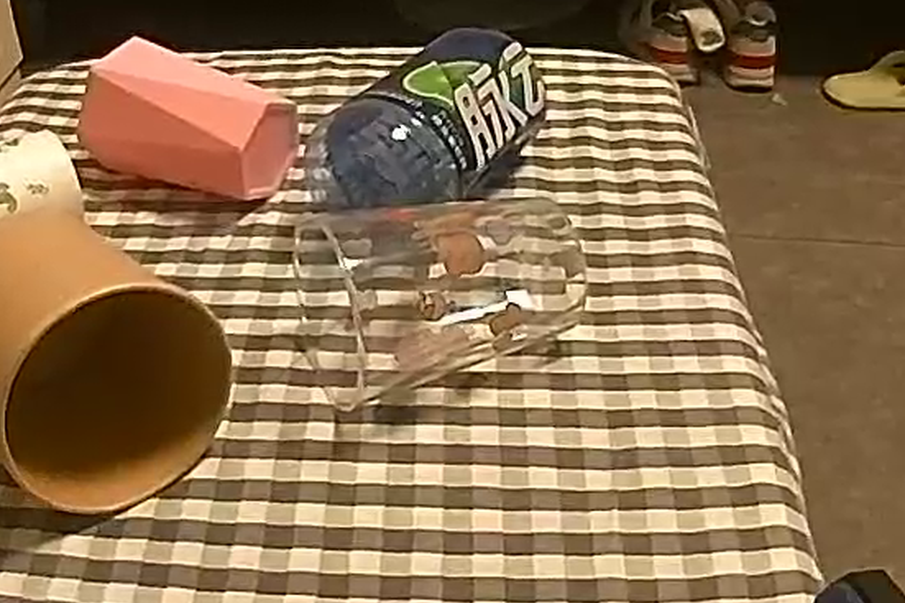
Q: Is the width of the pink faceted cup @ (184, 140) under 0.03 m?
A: Nope
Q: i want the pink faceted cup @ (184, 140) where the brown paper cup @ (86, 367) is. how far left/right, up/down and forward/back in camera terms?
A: Left by 0.026 m; down by 0.101 m; back by 0.071 m
